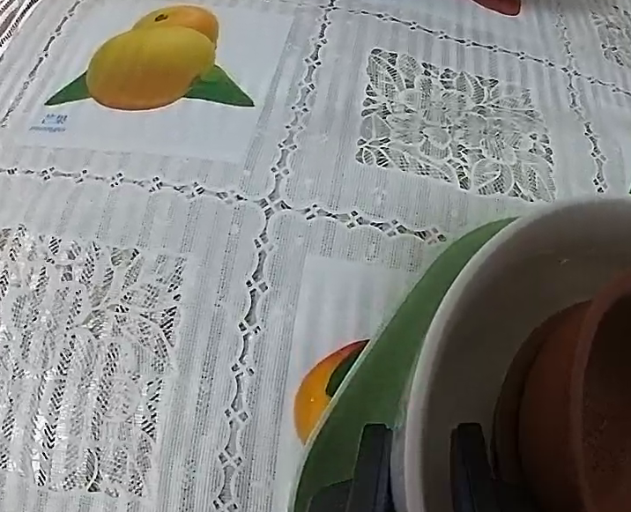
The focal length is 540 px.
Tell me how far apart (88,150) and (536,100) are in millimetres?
194

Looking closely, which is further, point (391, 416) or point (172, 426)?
point (172, 426)

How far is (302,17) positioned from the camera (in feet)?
0.780

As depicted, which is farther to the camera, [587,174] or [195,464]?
[587,174]

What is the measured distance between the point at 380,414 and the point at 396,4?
211 millimetres

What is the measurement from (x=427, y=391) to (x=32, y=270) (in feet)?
0.475

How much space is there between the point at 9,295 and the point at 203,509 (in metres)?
0.096

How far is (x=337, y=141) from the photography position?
20.4 centimetres

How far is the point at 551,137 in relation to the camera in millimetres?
216

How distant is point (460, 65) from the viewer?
0.772 feet

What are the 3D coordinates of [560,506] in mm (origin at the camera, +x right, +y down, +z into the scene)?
(43, 45, 83)

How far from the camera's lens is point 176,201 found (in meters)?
0.186

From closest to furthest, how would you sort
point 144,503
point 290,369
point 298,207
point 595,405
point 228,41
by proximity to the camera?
point 595,405 → point 144,503 → point 290,369 → point 298,207 → point 228,41

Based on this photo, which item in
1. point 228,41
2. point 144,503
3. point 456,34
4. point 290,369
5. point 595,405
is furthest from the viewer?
point 456,34

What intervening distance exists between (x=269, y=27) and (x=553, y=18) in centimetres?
16.1

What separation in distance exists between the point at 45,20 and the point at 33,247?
13.0cm

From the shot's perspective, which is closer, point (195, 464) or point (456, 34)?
point (195, 464)

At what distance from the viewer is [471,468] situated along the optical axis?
9.1 cm

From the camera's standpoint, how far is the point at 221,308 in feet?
0.555

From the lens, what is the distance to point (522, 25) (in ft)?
0.847

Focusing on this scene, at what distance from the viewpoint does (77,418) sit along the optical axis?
0.150 meters

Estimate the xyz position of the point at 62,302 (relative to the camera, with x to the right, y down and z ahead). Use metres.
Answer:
(-0.085, 0.013, 0.165)

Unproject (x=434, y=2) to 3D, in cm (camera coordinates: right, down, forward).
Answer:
(5.6, -13.3, 25.5)
